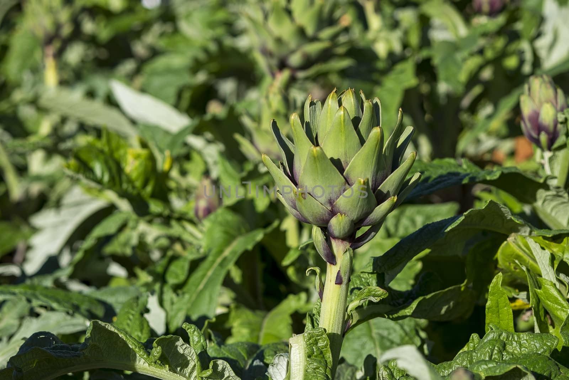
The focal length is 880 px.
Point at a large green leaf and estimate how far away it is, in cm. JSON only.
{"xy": [448, 237], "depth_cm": 67.3}
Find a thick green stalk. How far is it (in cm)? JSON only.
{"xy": [335, 298], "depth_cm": 58.9}
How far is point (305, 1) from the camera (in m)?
0.926
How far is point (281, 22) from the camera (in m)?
0.919
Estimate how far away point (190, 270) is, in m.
0.795
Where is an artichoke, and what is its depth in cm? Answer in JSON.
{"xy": [343, 169], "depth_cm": 56.2}
